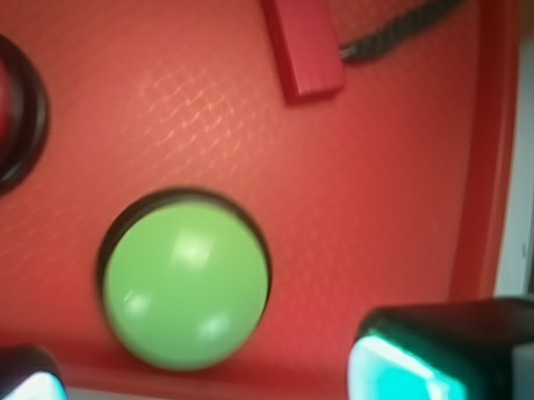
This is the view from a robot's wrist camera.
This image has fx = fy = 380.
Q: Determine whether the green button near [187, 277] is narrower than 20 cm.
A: yes
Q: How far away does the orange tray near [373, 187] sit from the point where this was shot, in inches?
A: roughly 8.2 in
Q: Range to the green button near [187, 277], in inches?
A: roughly 6.4 in
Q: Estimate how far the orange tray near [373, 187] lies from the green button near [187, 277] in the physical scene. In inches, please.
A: roughly 4.6 in
